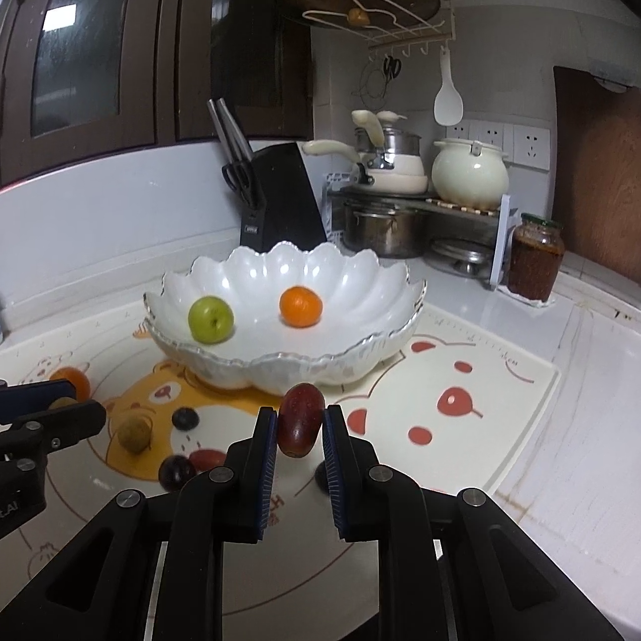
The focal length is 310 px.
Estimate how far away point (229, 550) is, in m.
0.142
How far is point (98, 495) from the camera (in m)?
0.164
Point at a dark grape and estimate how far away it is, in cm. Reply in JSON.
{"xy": [175, 471], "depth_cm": 16.7}
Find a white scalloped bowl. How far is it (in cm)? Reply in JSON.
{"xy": [370, 304], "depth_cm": 36.3}
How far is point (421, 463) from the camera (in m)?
0.192
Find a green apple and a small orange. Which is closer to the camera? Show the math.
Green apple: pixel (209, 315), depth ≈ 29.9 cm
Small orange: pixel (301, 306), depth ≈ 33.0 cm
Depths: 29.9 < 33.0
Closer: green apple
